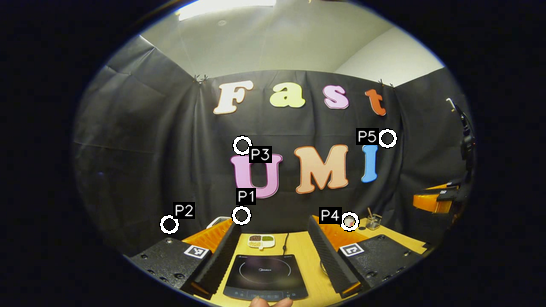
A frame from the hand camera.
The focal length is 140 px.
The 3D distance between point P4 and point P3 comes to 0.780 m.
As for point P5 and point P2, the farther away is point P5.
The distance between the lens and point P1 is 0.745 m.
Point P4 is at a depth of 0.578 m.
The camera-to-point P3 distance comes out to 0.770 m.
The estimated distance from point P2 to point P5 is 1.567 m.
